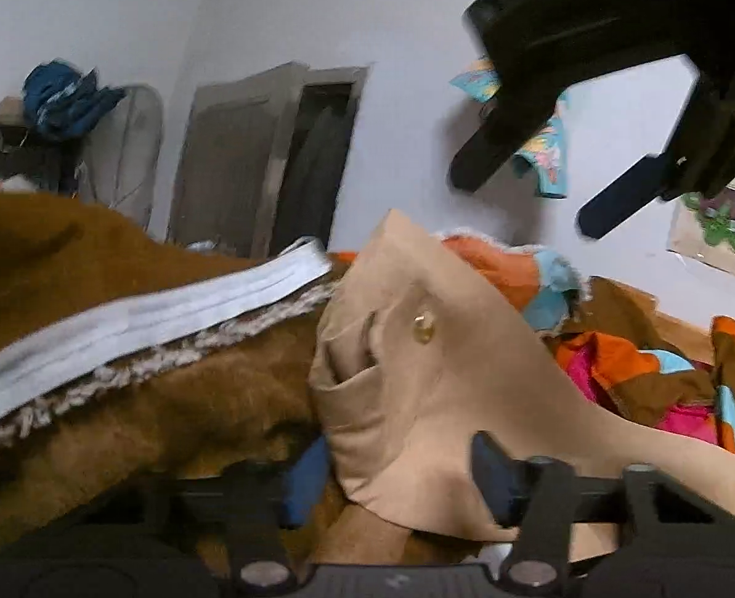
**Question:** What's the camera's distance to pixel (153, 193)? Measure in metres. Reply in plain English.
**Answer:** 1.70 m, roughly.

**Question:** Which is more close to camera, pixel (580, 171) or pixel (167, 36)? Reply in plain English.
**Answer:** It's pixel (580, 171).

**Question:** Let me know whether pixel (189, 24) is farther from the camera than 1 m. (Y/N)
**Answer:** Y.

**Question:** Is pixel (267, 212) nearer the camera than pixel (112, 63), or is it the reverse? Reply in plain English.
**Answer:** It's pixel (267, 212).

